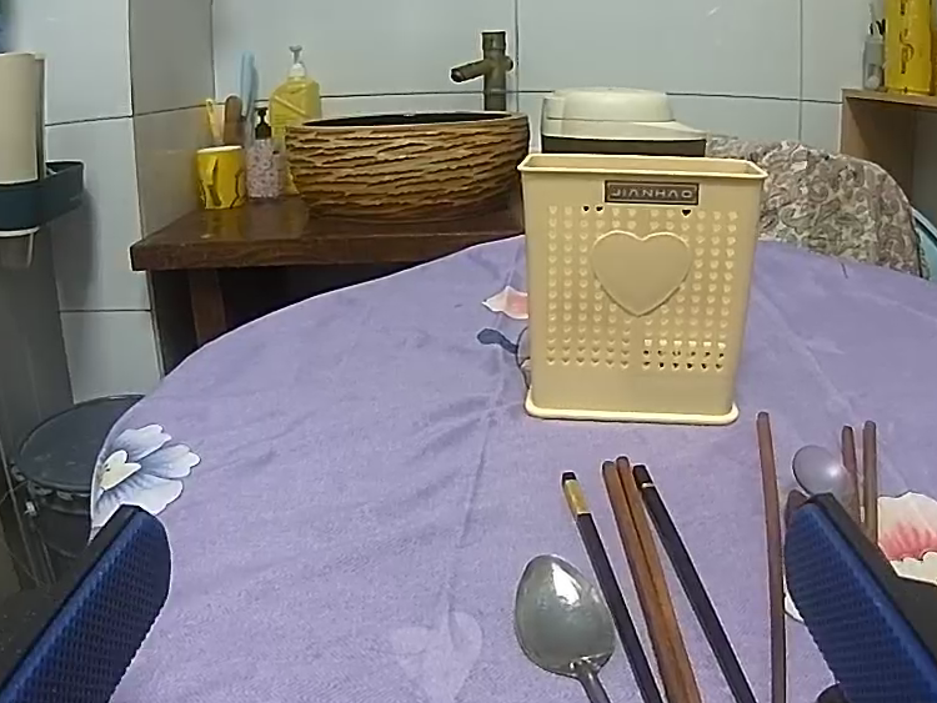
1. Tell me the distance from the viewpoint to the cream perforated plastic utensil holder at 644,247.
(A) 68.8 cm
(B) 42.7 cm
B
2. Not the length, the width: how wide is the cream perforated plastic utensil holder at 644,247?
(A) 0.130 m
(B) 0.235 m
A
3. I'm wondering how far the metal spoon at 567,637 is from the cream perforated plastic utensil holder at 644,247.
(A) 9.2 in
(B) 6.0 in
A
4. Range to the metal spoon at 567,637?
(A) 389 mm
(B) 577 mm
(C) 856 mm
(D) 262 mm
D
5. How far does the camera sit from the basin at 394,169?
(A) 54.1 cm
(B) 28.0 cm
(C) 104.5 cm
C
